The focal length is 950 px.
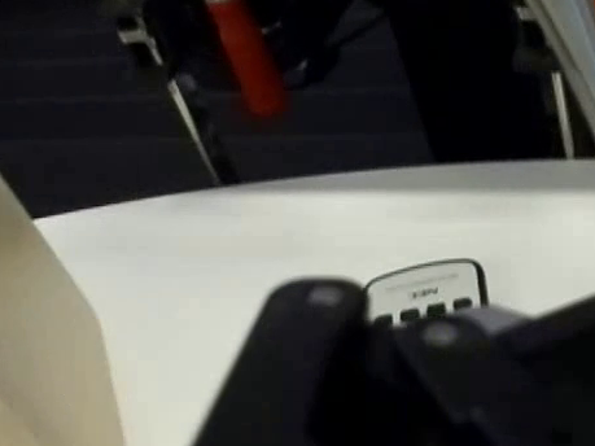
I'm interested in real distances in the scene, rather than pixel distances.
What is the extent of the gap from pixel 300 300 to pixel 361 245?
1.002ft

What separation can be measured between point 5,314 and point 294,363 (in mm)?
233

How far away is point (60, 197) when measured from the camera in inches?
77.39

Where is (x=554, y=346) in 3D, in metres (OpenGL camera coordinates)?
(0.034, -0.017, -0.124)

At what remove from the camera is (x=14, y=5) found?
8.854 ft

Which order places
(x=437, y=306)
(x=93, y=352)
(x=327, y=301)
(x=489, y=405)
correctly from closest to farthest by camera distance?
(x=489, y=405) < (x=327, y=301) < (x=437, y=306) < (x=93, y=352)

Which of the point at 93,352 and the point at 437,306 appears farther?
the point at 93,352

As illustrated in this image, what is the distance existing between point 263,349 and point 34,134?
2.135m

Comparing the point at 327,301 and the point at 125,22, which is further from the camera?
the point at 125,22

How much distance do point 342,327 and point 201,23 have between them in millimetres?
419

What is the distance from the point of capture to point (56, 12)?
2601mm

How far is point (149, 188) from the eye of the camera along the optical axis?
1.891 metres

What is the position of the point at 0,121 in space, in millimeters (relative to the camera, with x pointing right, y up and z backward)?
(-632, 228, -2255)

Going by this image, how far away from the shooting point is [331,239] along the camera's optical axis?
44.3 cm

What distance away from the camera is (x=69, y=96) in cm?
225.4

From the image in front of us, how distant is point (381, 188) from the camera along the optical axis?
0.458 metres

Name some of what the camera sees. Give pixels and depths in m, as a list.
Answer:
- metal spoon (589, 35): 0.152 m

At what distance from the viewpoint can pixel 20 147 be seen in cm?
215.6
